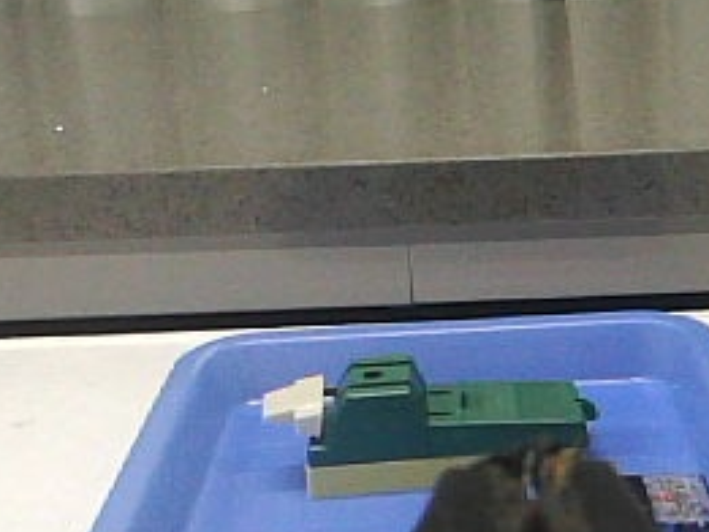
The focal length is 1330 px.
Question: distance camera the spot at <82, 12>
Answer: Approximately 133.4 centimeters

Question: Compute the depth of the spot at <528, 495> in camera coordinates.
Answer: Approximately 11.2 centimeters

Question: Work out which of the spot at <441, 218> and the spot at <232, 422> is closer to the camera.
Answer: The spot at <232, 422>

Question: Determine whether the spot at <482, 158> or the spot at <384, 500> is closer to the camera.
Answer: The spot at <384, 500>

Question: Could you check if the spot at <664, 470> is closer to the camera than 30 centimeters? True or false?
Answer: False

Question: Checking: how far is the spot at <384, 500> from the spot at <482, 158>?
Answer: Approximately 23.6 centimeters

